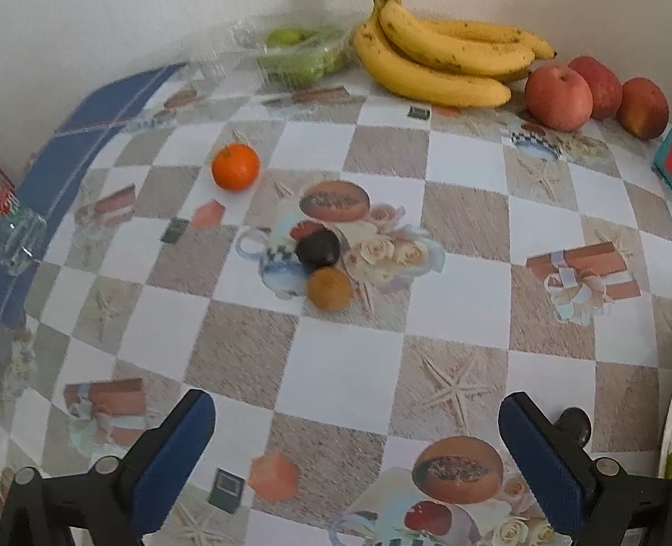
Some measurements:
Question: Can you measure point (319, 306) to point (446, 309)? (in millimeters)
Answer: About 79 millimeters.

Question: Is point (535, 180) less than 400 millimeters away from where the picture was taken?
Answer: yes

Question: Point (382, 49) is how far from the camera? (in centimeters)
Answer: Estimated at 29.1 centimeters.

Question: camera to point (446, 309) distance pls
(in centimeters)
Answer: 20.4 centimeters from the camera.

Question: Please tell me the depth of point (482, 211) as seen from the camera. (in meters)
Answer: 0.235 meters from the camera.

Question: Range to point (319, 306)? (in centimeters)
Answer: That's 20.4 centimeters.

